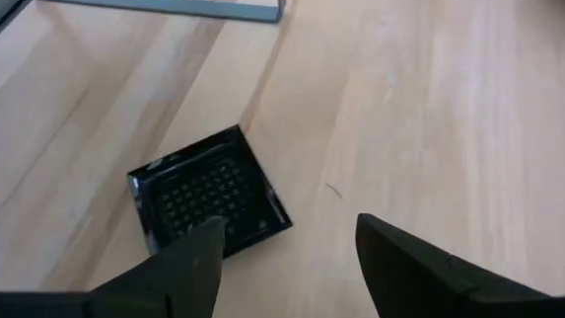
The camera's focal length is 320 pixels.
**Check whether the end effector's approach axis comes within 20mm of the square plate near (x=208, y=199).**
No.

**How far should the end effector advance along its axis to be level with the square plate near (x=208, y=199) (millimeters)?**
49

